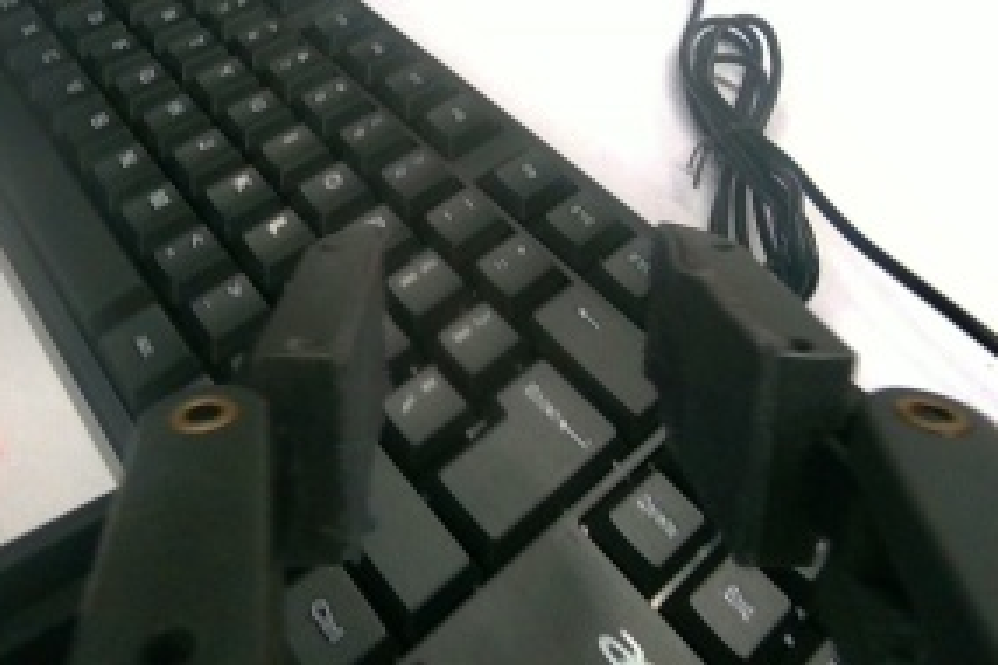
Tell me the distance from the viewpoint to the key at (509, 481).
=> 5.7 in.
Would the key at (509, 481) go between two walls 2 in apart?
=> Yes.
Could you tell me how long the key at (509, 481) is in the real world?
=> 1.3 in.
Along the viewing direction, how far away is the keyboard?
=> 8.3 in.
